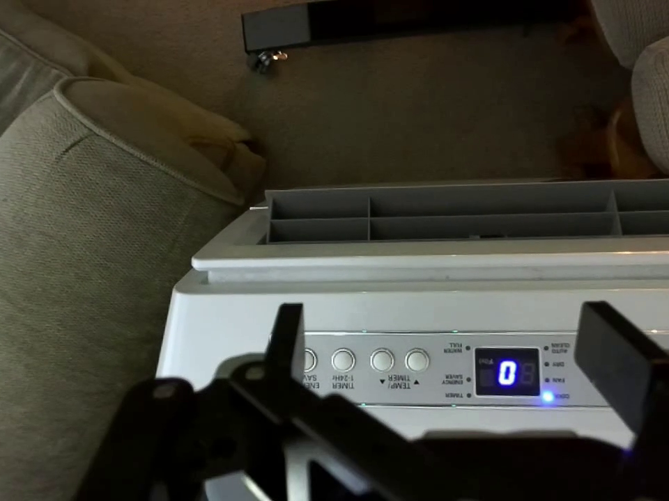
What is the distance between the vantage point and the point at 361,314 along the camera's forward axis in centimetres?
33.6

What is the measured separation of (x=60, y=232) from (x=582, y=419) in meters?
0.460

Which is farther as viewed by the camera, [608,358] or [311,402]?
[608,358]

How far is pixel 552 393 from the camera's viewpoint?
0.317 metres

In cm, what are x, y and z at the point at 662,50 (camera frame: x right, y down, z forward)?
(40.8, -24.9, 62.9)

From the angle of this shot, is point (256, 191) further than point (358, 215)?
Yes

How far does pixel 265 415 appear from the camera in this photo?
4.00 inches

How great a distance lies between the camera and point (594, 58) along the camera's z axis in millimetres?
1041

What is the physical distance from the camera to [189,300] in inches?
14.08

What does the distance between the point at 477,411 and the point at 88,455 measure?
0.477 m

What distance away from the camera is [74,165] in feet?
1.561

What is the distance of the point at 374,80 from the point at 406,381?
2.959 ft

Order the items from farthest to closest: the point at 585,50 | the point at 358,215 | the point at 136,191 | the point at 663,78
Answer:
1. the point at 585,50
2. the point at 663,78
3. the point at 136,191
4. the point at 358,215

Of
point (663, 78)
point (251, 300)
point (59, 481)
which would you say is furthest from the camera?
point (663, 78)

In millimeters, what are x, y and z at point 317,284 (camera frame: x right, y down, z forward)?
(-12, 24, 350)

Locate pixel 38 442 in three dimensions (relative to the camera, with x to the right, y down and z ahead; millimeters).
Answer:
(-310, 202, 543)

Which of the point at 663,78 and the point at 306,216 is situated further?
the point at 663,78

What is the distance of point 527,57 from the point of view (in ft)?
3.479

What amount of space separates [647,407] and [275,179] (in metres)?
1.068

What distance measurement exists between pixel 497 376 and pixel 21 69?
0.790m

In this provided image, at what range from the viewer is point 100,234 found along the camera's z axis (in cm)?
48.5

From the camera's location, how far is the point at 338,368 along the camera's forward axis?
13.29 inches

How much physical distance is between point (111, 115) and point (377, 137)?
2.226 feet
